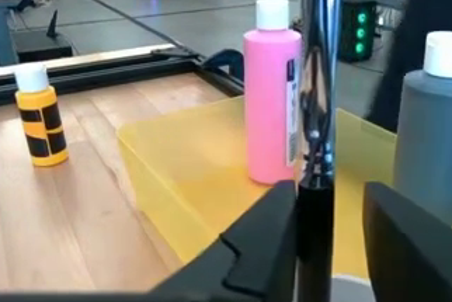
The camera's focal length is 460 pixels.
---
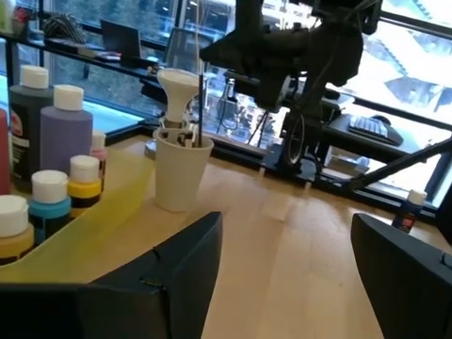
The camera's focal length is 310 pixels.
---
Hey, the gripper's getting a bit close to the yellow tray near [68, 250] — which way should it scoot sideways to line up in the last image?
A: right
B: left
B
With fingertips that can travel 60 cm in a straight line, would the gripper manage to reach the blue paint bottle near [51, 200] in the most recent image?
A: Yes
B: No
A
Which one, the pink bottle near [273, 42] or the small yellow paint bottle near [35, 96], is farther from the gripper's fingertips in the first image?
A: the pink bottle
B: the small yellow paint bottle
B
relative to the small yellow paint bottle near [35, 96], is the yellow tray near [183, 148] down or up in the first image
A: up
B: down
B
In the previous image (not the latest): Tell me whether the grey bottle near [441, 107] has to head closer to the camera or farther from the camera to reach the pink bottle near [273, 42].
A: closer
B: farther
B
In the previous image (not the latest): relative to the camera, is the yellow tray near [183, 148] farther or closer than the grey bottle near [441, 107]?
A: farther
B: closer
A
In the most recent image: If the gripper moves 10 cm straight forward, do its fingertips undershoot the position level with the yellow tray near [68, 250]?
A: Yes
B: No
A
